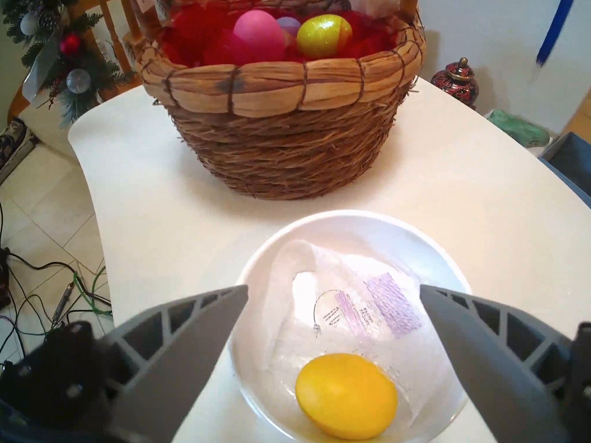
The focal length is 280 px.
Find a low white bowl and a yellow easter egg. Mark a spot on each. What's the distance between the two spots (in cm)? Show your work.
Low white bowl: at (257, 261), depth ≈ 16.6 cm
Yellow easter egg: at (345, 394), depth ≈ 12.6 cm
Offset in the image plane ≈ 7.6 cm
Depth offset = 16.6 - 12.6 = 4.0 cm
Total distance = √(offset in the image plane² + depth offset²) = √(7.6² + 4.0²) = 8.6 cm
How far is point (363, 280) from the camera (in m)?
0.20
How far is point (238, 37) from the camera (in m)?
0.19
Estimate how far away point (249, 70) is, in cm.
15.7
